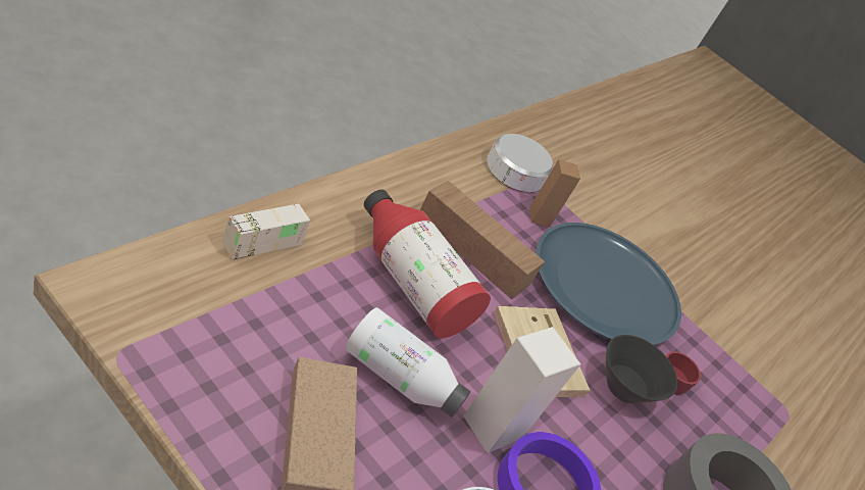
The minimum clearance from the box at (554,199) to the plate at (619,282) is 0.4 inches.
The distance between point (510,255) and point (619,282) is 7.2 inches.
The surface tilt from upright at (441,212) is 0 deg.
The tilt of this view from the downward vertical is 50 deg.
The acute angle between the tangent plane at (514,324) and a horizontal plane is 0 deg.
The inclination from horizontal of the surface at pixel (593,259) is 0 deg.
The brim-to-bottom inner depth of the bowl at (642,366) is 1.2 inches.
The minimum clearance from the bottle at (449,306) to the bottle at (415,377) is 1.2 inches.
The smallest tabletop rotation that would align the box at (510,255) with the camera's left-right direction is 40 deg.
